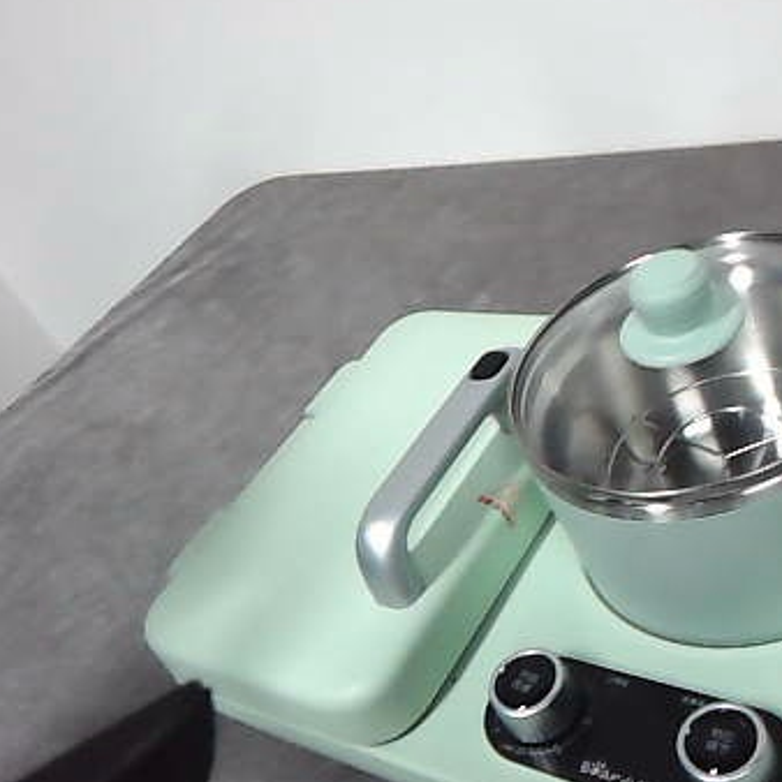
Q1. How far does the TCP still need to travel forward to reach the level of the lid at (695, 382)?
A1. About 27.6 cm

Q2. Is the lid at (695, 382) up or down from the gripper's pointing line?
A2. Down

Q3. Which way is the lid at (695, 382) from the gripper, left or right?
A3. Right

